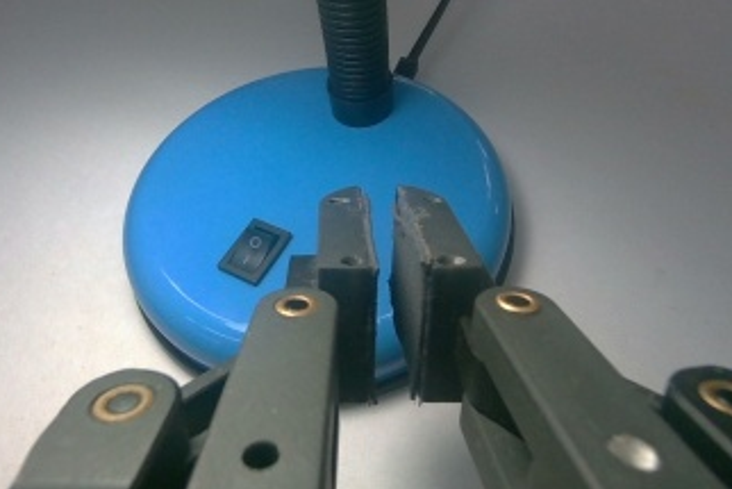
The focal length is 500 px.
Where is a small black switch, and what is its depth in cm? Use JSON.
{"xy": [258, 249], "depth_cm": 15.5}
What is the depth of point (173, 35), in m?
0.276
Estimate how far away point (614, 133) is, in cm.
20.4
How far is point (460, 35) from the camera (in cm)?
25.3
